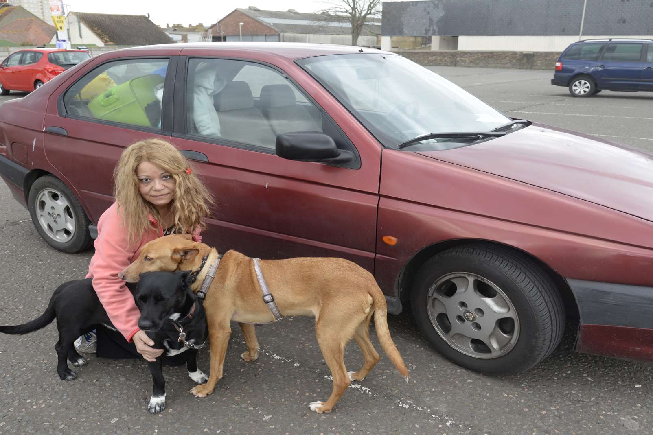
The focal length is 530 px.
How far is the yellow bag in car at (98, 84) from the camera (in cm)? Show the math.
Edge pixels: (76, 98), (111, 77)
True size ≈ 28.6 cm
Size in pixels = √((111 - 76)² + (98 - 77)²) = 41 px
Depth = focal length · true size / size in pixels = 530 · 28.6 / 41 = 369.7 cm
